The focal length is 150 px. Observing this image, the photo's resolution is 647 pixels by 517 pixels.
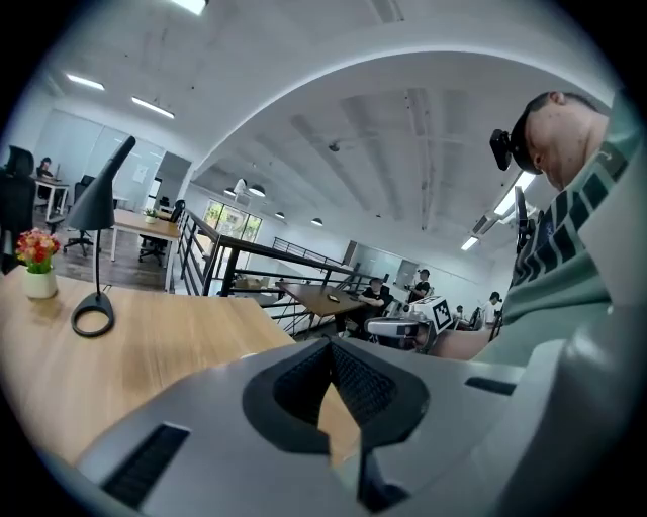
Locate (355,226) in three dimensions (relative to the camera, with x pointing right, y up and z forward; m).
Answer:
(1.369, 1.550, 6.604)

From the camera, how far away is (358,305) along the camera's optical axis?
1.719 metres

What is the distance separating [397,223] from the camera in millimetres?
5765

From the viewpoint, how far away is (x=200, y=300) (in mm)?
578

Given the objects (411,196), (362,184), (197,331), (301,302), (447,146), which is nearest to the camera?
(197,331)

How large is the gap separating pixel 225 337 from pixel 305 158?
4914 millimetres

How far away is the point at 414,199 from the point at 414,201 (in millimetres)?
125

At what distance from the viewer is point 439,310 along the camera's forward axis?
0.892 feet

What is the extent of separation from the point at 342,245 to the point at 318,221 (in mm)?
1487

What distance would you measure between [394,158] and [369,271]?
464.8 cm

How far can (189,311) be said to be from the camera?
0.472 m

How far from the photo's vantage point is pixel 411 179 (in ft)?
10.309

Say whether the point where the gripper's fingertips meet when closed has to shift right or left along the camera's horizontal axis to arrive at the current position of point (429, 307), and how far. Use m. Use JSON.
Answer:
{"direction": "right", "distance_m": 0.212}

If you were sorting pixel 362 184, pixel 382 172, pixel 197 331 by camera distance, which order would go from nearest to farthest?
pixel 197 331 → pixel 382 172 → pixel 362 184

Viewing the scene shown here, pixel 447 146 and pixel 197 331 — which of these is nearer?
pixel 197 331

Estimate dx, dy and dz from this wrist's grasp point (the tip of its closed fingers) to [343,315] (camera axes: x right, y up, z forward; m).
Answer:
(0.266, -0.740, 2.041)

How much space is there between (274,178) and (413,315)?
6.676 metres

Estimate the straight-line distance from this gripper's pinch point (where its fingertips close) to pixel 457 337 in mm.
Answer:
373

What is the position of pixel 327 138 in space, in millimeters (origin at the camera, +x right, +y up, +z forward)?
(60, 2878, 3006)

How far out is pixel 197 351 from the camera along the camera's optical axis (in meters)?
0.336

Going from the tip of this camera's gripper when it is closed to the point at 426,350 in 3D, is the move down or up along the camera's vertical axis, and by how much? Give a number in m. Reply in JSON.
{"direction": "down", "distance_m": 0.133}

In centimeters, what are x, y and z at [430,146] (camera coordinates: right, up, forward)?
(170.3, 185.4, 182.3)

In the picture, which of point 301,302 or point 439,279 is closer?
point 301,302

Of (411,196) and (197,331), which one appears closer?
(197,331)

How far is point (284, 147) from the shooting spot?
147.20 inches

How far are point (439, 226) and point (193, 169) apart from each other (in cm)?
797.5

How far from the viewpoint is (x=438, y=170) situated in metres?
2.280
